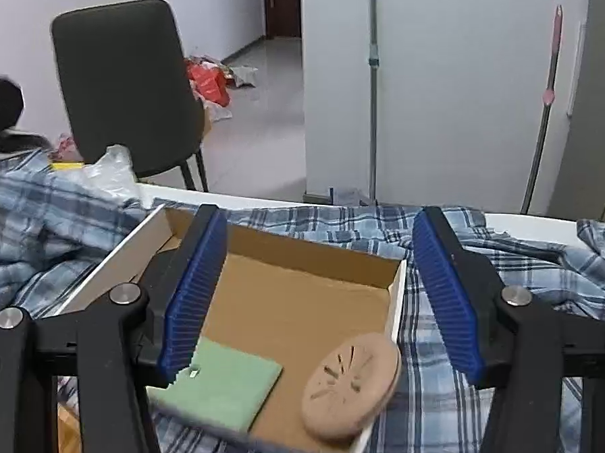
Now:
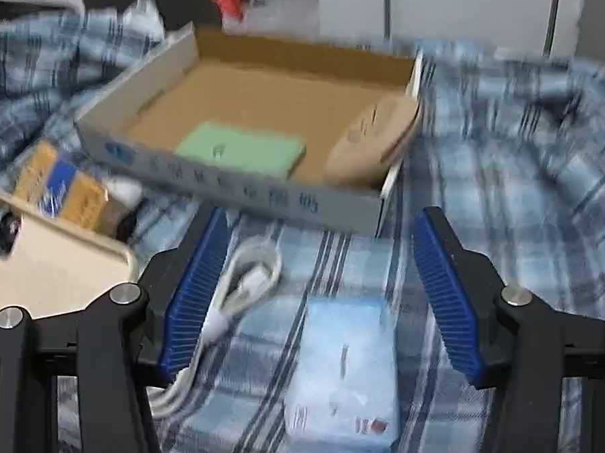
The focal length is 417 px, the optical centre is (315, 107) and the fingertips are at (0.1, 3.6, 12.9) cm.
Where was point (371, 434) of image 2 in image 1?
out of view
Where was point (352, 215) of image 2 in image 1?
out of view
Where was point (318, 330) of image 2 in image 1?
out of view
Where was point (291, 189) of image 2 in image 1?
[266, 441]
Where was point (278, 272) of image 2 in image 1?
out of view
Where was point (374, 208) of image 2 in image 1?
out of view
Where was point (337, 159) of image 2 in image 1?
[313, 401]
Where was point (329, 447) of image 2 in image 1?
out of view
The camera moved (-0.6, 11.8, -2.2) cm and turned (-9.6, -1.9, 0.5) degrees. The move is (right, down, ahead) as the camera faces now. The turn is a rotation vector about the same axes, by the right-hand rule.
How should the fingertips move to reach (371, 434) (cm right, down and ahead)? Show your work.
Same point in image 1: out of view, so can't triangulate
Depth by eye ≈ 12.1 cm
Right of the camera ≈ 2.1 cm
Down from the camera ≈ 12.5 cm
From the fingertips = (right, down, depth) − fingertips = (2.1, 12.5, 12.1) − (0.1, 3.6, 12.9) = (2.0, 8.9, -0.8) cm
Would the fingertips close on that exact spot? no
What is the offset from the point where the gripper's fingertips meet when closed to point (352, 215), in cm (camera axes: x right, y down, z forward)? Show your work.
Same point in image 1: out of view, so can't triangulate
Depth by eye ≈ 23.8 cm
Right of the camera ≈ 2.2 cm
Down from the camera ≈ 6.3 cm
From the fingertips = (right, down, depth) − fingertips = (2.2, 6.3, 23.8) − (0.1, 3.6, 12.9) = (2.1, 2.7, 10.9) cm
Would the fingertips close on that exact spot? no
